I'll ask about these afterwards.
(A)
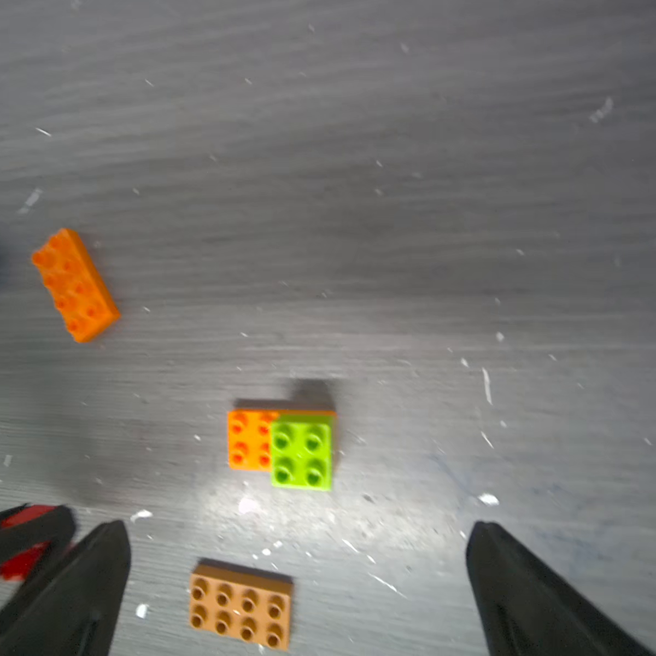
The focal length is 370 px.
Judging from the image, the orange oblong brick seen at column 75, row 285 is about 6.6 cm long.
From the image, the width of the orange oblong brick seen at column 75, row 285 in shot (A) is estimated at 3.5 cm.
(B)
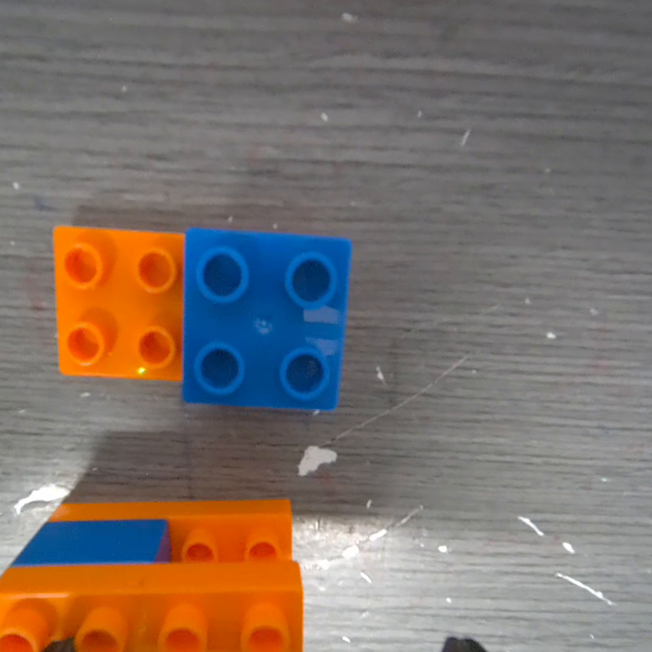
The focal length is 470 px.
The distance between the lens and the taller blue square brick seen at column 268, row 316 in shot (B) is 8.8 cm.
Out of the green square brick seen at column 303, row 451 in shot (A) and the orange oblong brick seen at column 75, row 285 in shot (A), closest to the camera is the green square brick.
